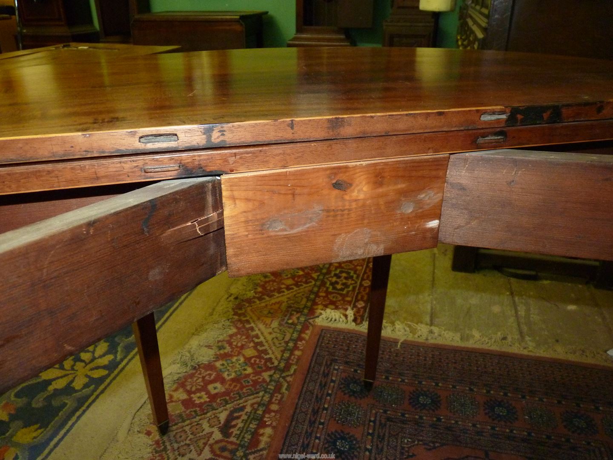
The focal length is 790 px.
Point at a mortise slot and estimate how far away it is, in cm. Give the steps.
Location: (158, 139)
Opposite edges: (138, 139), (178, 137)
Size in pixels = sqrt((178 - 138)^2 + (139 - 137)^2) = 40 px
Actual size: about 5.1 cm
Depth = focal length * actual size / size in pixels = 790 * 5.1 / 40 = 100.7 cm
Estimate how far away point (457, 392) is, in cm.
195.1
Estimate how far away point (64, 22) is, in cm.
438.8
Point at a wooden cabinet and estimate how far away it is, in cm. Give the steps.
Location: (199, 29)
Opposite edges: (132, 29), (262, 29)
Size in pixels = 262 - 132 = 130 px
Actual size: about 64.2 cm
Depth = focal length * actual size / size in pixels = 790 * 64.2 / 130 = 390.1 cm
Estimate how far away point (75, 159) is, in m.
1.00
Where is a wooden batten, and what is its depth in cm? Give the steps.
Location: (331, 212)
Opposite edges: (225, 228), (442, 196)
Size in pixels = sqrt((442 - 225)^2 + (228 - 196)^2) = 219 px
Actual size: about 30.8 cm
Depth = focal length * actual size / size in pixels = 790 * 30.8 / 219 = 111.1 cm
